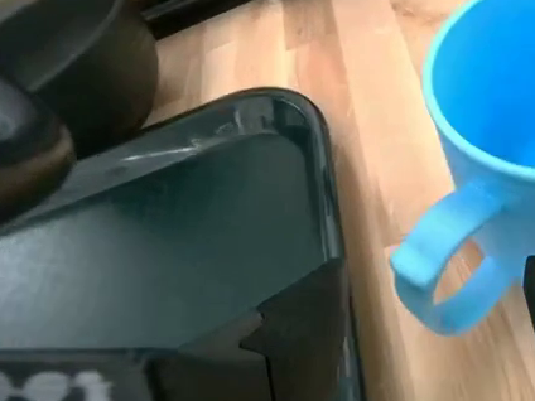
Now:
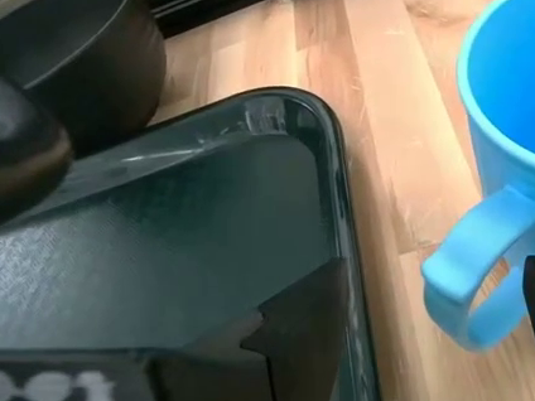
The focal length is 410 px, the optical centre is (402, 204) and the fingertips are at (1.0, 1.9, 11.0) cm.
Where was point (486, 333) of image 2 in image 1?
[461, 318]
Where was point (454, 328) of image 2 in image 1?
[425, 314]
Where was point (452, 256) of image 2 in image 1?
[415, 247]
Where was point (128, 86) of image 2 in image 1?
[122, 89]
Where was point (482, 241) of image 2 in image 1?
[444, 232]
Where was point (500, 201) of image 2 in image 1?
[461, 196]
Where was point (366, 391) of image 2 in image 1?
[351, 384]
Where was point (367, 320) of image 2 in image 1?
[352, 313]
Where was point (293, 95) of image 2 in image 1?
[281, 95]
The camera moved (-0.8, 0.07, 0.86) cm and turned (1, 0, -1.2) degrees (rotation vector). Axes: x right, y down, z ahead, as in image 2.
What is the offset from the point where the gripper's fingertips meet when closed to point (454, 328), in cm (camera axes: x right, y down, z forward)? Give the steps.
Same point in image 1: (425, 314)
Lens distortion: small
Without the rotation = (425, 314) rotated by (-1, 0, 1.2) degrees = (423, 322)
Shift in x = 423 - 454 = -31 px
Pixels from centre = 423 - 402 = 21 px
Depth = (focal length · move right - pixels from centre · move ahead) / shift = (410 · (-0.8) - 21 · 0.86) / (-31) = (-328 - 18.06) / (-31) = -346.06 / (-31) = 11.2 cm
Right of the camera = (x - centre x) · depth / focal length = (454 - 402) · 11.2 / 410 = 1.4 cm
Down from the camera = (y - centre y) · depth / focal length = (328 - 204) · 11.2 / 410 = 3.4 cm
From the fingertips = (right, down, depth) - fingertips = (1.4, 3.4, 11.2) - (1.0, 1.9, 11.0) = (0.4, 1.5, 0.2) cm
Between the fingers? maybe
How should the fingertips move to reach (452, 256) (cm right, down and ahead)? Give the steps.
Same point in image 1: (415, 247)
Lens distortion: small
Without the rotation = (415, 247) rotated by (-1, 0, 1.2) degrees = (414, 255)
Shift in x = 414 - 452 = -38 px
Pixels from centre = 414 - 402 = 12 px
Depth = (focal length · move right - pixels from centre · move ahead) / shift = (410 · (-0.8) - 12 · 0.86) / (-38) = (-328 - 10.32) / (-38) = -338.32 / (-38) = 8.9 cm
Right of the camera = (x - centre x) · depth / focal length = (452 - 402) · 8.9 / 410 = 1.1 cm
Down from the camera = (y - centre y) · depth / focal length = (256 - 204) · 8.9 / 410 = 1.1 cm
From the fingertips = (right, down, depth) - fingertips = (1.1, 1.1, 8.9) - (1.0, 1.9, 11.0) = (0.1, -0.8, -2.1) cm
Between the fingers? maybe
